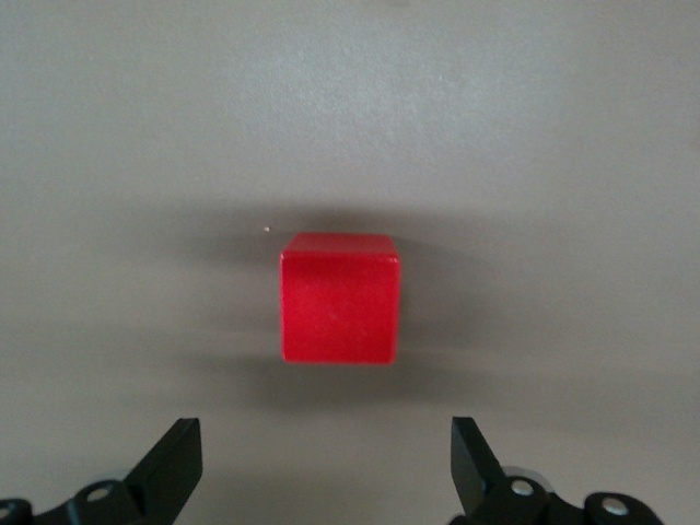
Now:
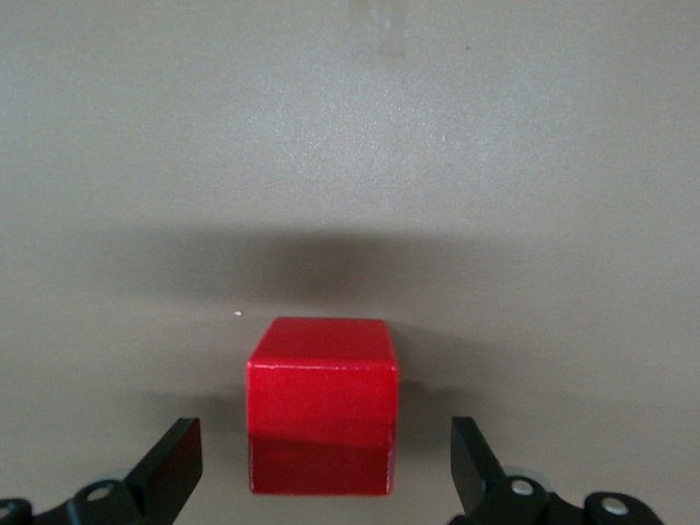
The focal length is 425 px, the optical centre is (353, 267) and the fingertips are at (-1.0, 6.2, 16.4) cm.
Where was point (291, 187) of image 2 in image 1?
[311, 121]
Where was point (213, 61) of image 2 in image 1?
[244, 10]
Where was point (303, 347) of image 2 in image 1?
[323, 245]
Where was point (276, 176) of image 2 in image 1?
[299, 111]
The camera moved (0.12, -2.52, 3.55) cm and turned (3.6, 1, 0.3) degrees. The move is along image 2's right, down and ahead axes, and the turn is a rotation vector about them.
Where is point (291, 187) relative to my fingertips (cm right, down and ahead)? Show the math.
In image 1: (311, 121)
Lens distortion: small
Without the rotation = (311, 121) rotated by (-3.6, -1, -0.3) degrees = (304, 150)
Shift in y = 150 - 187 = -37 px
Pixels from centre = 150 - 267 = -117 px
Depth = (focal length × move down - pixels from centre × move ahead) / shift = (425 × (-2.52) - (-117) × 3.55) / (-37) = (-1071 - (-415.35)) / (-37) = -655.65 / (-37) = 17.7 cm
Right of the camera = (x - centre x) × depth / focal length = (291 - 353) × 17.7 / 425 = -2.6 cm
Down from the camera = (y - centre y) × depth / focal length = (187 - 267) × 17.7 / 425 = -3.3 cm
From the fingertips = (right, down, depth) - fingertips = (-2.6, -3.3, 17.7) - (-1.0, 6.2, 16.4) = (-1.6, -9.5, 1.3) cm
If I closed now, would that point be between the fingertips? no
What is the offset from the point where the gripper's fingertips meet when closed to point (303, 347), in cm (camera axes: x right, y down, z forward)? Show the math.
In image 1: (323, 245)
Lens distortion: small
Without the rotation = (323, 245) rotated by (-3.6, -1, -0.3) degrees = (316, 272)
Shift in y = 272 - 347 = -75 px
Pixels from centre = 272 - 267 = 5 px
Depth = (focal length × move down - pixels from centre × move ahead) / shift = (425 × (-2.52) - 5 × 3.55) / (-75) = (-1071 - 17.75) / (-75) = -1088.75 / (-75) = 14.5 cm
Right of the camera = (x - centre x) × depth / focal length = (303 - 353) × 14.5 / 425 = -1.7 cm
Down from the camera = (y - centre y) × depth / focal length = (347 - 267) × 14.5 / 425 = 2.7 cm
From the fingertips = (right, down, depth) - fingertips = (-1.7, 2.7, 14.5) - (-1.0, 6.2, 16.4) = (-0.7, -3.5, -1.9) cm
If I closed now, would that point be between the fingertips? no
